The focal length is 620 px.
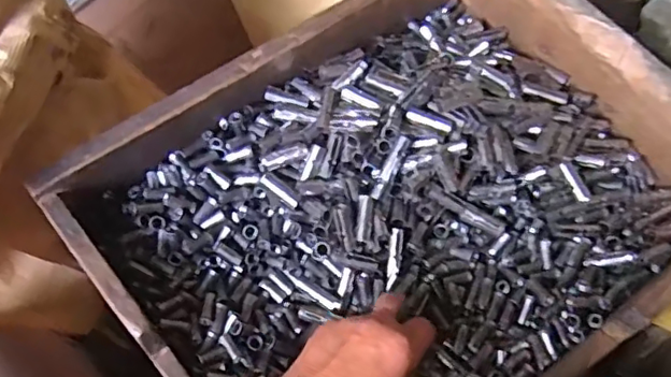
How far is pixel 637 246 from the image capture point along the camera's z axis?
0.52 metres

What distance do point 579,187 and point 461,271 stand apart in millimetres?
116

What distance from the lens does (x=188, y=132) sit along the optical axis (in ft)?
1.73

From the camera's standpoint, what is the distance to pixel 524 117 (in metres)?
0.53

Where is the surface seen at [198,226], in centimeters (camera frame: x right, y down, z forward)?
(-11.2, 3.2, 50.0)

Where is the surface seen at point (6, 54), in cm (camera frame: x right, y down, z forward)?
(-22.9, -9.1, 43.5)

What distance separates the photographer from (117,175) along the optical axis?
0.50m

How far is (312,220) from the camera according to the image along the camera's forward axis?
1.690ft

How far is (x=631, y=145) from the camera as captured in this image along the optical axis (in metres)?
0.55

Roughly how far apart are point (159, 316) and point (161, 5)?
762 millimetres

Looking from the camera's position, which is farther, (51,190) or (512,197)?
(512,197)

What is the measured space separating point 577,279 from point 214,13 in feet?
2.54

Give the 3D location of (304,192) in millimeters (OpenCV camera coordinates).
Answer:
(-26, 6, 513)

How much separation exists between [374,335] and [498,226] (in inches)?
6.56

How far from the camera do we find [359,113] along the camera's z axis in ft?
1.69

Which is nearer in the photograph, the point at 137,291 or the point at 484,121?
the point at 137,291

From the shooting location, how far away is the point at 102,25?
107.7cm

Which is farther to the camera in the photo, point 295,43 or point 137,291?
point 295,43

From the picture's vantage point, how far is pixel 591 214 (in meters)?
0.53

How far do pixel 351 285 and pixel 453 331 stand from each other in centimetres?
9.0

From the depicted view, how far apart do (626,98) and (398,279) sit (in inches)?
9.37
